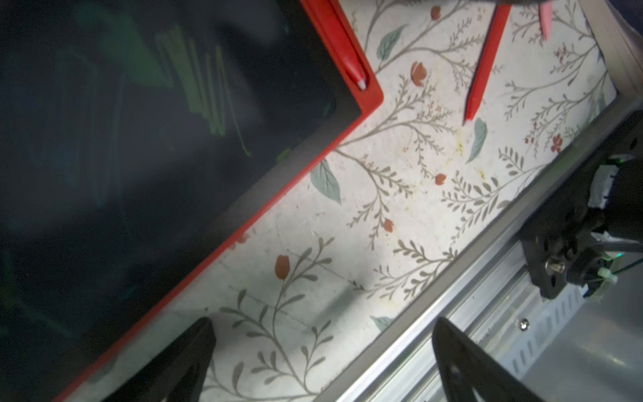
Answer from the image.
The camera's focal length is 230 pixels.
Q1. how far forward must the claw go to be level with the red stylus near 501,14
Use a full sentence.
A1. The gripper's remaining advance to be level with the red stylus near 501,14 is 4.2 inches.

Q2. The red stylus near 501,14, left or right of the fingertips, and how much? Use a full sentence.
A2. Seen from the wrist camera, the red stylus near 501,14 is offset from the fingertips by 4.3 inches to the right.

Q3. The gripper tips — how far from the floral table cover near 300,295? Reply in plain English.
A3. Distance from the fingertips to the floral table cover near 300,295: 0.8 inches.

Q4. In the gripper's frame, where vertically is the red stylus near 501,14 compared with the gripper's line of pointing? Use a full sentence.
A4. Looking through the wrist camera, the vertical separation between the gripper's forward line and the red stylus near 501,14 is 4.7 inches up.

